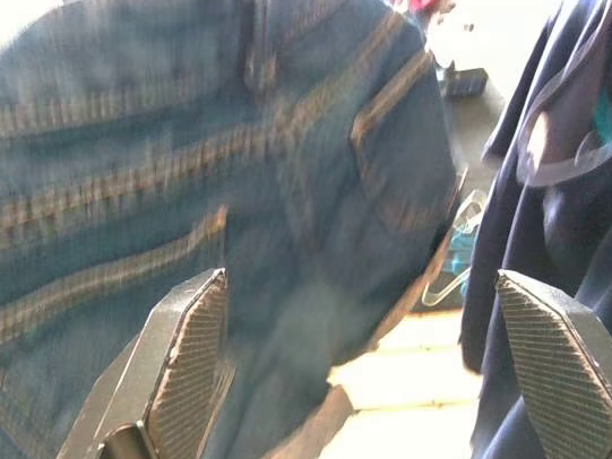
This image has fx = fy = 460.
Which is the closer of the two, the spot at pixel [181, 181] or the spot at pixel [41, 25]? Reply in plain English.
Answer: The spot at pixel [41, 25] is nearer.
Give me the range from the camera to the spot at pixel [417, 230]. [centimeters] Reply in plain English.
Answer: It's about 31 centimeters away.
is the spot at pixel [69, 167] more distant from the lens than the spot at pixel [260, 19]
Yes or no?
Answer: no
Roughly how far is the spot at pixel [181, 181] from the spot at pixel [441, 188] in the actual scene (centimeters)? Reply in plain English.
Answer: Roughly 18 centimeters in a straight line.
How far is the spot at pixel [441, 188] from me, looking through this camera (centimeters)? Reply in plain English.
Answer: 31 centimeters.
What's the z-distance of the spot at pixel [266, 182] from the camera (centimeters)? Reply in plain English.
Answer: I'd say 24 centimeters.
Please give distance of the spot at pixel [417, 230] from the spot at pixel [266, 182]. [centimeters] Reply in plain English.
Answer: The distance is about 12 centimeters.
